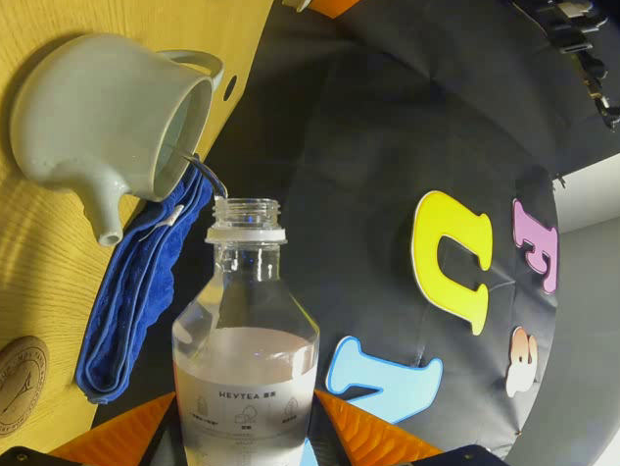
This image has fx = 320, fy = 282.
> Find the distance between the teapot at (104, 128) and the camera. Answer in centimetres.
5 centimetres
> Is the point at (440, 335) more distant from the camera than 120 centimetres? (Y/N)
N
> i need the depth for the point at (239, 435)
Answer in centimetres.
8 centimetres
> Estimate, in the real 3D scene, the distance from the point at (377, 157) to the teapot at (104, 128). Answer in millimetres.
583 millimetres
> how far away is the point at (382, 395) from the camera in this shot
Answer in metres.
0.48 metres
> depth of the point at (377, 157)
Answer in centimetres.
59 centimetres
